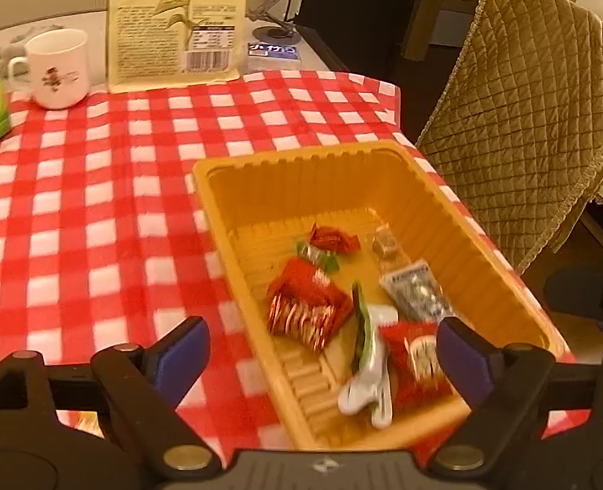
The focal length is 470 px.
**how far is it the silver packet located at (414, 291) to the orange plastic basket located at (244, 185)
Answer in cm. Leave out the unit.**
17.7

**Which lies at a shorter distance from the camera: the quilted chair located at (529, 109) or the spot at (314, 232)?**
spot at (314, 232)

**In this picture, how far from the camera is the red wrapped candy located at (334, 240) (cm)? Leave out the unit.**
42.1

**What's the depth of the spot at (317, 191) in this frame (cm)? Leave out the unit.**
45.0

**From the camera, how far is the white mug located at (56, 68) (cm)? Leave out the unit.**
48.0

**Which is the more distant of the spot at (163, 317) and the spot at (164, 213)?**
spot at (164, 213)

